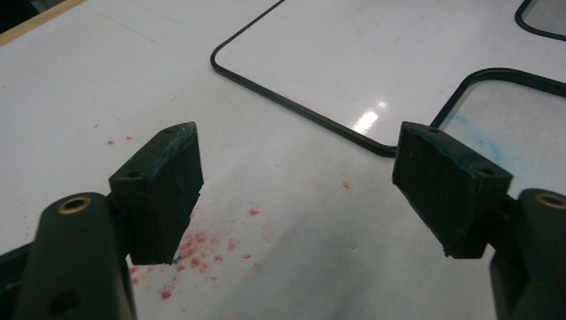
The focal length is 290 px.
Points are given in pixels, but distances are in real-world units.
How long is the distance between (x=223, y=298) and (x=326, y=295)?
0.042 m

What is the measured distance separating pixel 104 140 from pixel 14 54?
0.190 metres

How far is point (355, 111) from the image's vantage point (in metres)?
0.161

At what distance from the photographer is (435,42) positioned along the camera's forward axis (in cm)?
18.1

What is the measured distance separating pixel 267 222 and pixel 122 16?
27.4cm

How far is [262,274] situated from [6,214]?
0.155 metres

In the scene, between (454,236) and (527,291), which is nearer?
(527,291)

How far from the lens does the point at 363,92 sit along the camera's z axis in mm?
167

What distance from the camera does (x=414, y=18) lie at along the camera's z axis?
19.9cm

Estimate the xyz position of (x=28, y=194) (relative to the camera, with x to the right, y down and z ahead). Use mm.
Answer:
(-150, 20, 169)

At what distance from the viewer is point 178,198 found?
0.293 feet

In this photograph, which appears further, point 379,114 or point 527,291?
point 379,114

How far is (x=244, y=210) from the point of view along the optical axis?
14.0cm

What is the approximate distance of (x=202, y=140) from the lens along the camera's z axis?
0.171 meters

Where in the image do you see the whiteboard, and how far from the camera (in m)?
[373, 54], 0.185 m

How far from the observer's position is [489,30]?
179 mm

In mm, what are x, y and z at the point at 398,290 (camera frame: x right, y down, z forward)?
(44, 50, 110)

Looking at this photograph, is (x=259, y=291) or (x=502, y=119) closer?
(x=259, y=291)
